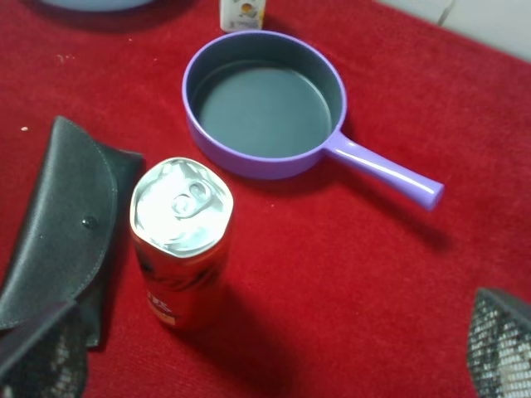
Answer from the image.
The can located at (181,202) measures five centimetres across.
From the viewpoint of this photo, the can located at (181,202) is twenty-six centimetres away.
